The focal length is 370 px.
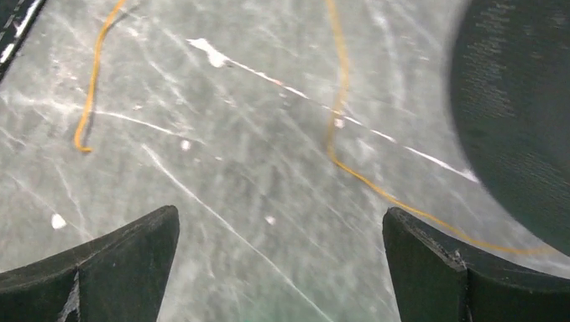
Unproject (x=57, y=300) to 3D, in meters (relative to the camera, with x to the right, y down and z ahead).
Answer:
(-0.046, 0.029, 0.074)

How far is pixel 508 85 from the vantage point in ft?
0.622

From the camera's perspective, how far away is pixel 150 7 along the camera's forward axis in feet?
1.001

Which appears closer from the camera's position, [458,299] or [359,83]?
[458,299]

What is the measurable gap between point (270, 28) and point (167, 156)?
0.489ft

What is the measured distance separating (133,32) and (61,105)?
3.13 inches

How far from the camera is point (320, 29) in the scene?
35.2 cm

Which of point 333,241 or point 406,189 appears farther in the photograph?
point 406,189

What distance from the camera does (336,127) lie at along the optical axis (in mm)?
346

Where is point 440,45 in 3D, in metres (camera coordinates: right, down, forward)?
(0.171, -0.127, 0.399)

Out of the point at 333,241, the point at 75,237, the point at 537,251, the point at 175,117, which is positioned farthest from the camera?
the point at 537,251

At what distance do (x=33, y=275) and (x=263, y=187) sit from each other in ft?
0.787

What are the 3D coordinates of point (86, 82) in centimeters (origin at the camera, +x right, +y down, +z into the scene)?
(-15.2, -6.0, 28.3)

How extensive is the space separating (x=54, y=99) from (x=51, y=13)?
66 millimetres

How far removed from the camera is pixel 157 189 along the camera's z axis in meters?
0.290

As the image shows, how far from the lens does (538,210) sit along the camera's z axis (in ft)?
0.702

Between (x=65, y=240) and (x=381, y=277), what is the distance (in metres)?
0.269

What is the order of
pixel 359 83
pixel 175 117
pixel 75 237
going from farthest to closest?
pixel 359 83 → pixel 175 117 → pixel 75 237

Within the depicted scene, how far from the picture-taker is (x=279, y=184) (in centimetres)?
32.2

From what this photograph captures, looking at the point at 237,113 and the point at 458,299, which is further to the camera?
the point at 237,113

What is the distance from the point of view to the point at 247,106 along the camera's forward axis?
12.63 inches

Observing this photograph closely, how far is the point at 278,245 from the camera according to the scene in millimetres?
316

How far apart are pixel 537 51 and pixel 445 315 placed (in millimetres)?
146
